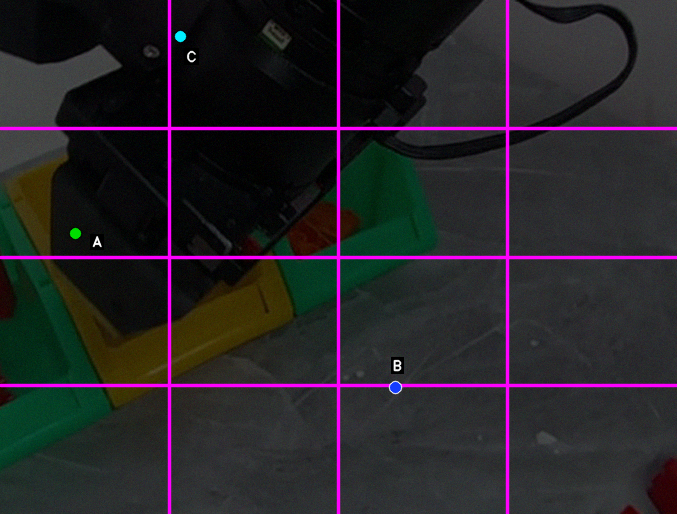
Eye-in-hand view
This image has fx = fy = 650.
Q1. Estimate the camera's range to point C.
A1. 18.6 cm

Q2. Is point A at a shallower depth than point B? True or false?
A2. true

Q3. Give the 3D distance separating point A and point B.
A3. 24.2 cm

